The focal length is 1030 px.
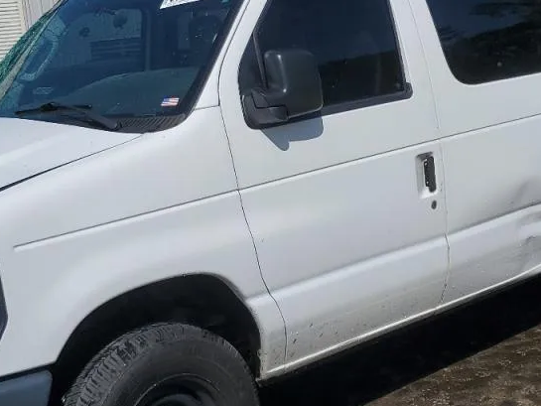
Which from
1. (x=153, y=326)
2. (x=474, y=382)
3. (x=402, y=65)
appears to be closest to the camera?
(x=153, y=326)

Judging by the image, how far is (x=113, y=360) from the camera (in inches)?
136

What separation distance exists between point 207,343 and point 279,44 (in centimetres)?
121

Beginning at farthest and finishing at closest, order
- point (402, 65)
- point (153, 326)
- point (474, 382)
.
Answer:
point (474, 382)
point (402, 65)
point (153, 326)

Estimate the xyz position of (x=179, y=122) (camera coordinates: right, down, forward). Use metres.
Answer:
(-0.33, -0.29, 3.67)

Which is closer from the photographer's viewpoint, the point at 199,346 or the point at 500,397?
the point at 199,346

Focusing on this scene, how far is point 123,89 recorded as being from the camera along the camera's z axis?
13.1ft

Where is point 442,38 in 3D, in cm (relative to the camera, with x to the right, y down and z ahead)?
(76, -73, 457)

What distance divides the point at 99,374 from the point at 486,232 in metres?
2.08

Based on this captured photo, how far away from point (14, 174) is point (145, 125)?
54cm

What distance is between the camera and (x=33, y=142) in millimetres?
3607

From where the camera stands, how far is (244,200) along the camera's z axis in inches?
149

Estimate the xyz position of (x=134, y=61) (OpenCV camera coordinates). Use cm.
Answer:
(-55, -58, 418)

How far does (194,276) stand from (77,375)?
0.53 m

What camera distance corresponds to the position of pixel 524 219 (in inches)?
193

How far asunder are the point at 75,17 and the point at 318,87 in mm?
1464

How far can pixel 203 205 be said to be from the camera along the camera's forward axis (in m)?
3.67

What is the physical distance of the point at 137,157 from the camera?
352 centimetres

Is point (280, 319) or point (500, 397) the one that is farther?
point (500, 397)

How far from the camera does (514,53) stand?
4.93 metres

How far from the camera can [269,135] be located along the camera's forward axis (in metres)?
3.88

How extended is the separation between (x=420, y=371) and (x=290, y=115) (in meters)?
2.19
